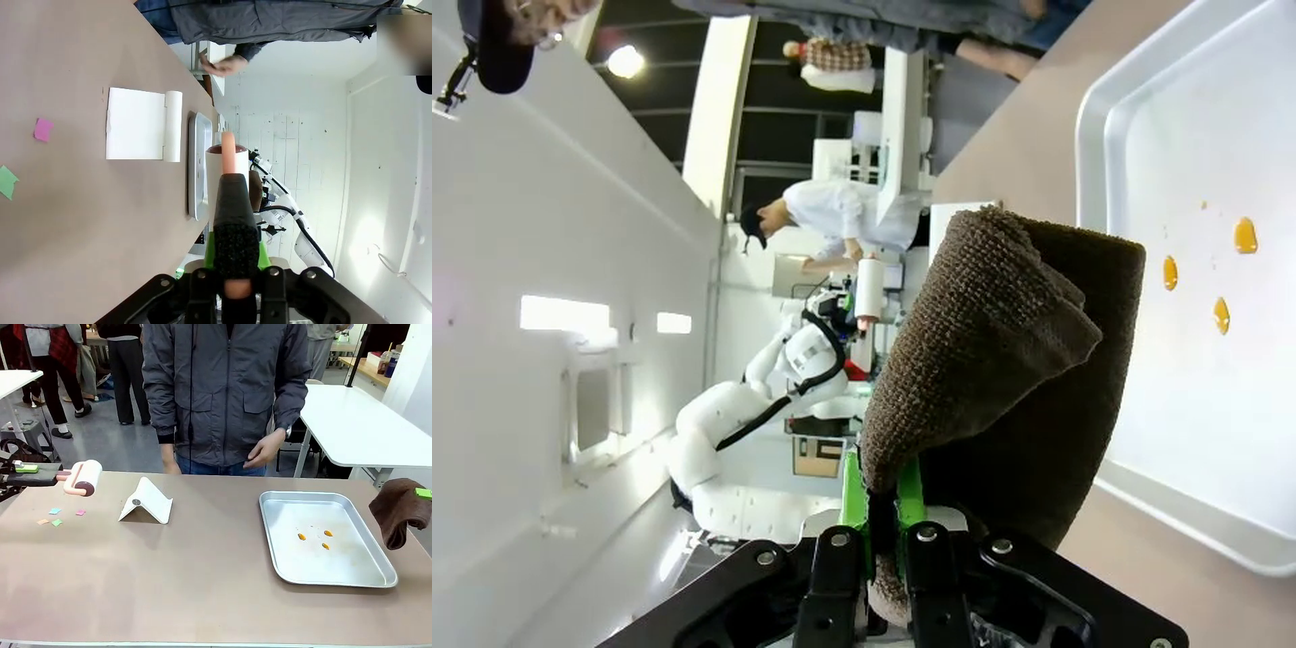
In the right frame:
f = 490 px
the cloth at (999,351) depth value: 0.4 feet.
depth order the point at (741,299) vs the point at (560,298) - farther: The point at (741,299).
Euclidean distance the point at (891,391) to the cloth at (999,351): 0.1 feet.
larger camera distance the point at (571,314) or the point at (1193,505): The point at (571,314).
